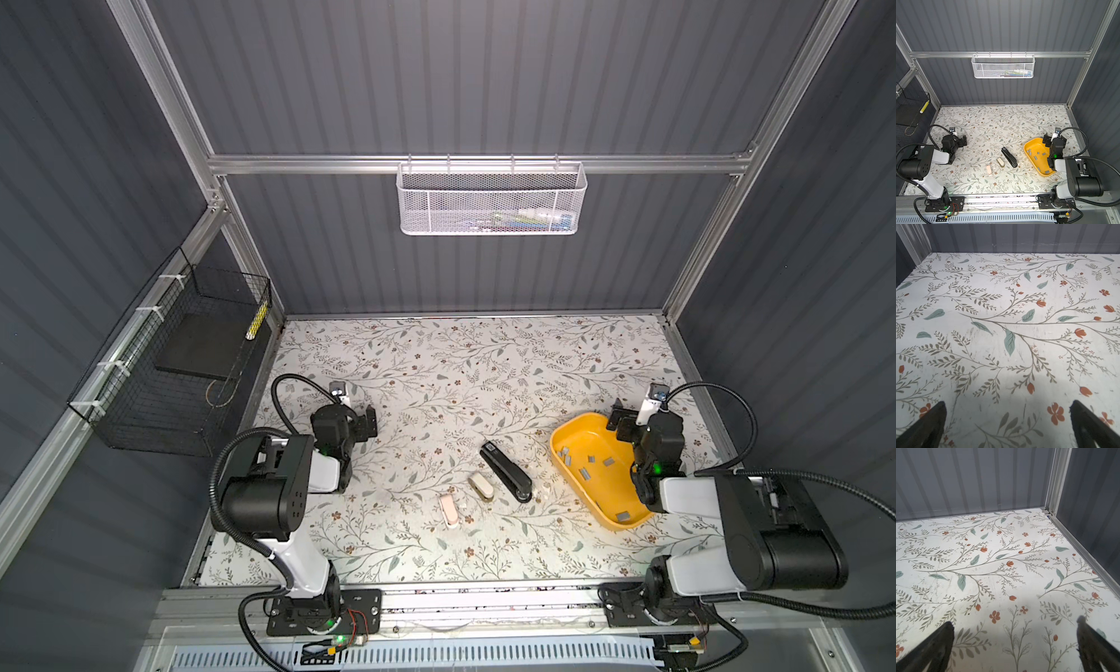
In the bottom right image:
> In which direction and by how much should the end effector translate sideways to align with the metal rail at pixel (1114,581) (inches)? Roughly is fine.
Looks like 8 in right.
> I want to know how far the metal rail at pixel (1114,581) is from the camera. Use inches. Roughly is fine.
About 10 in from the camera.
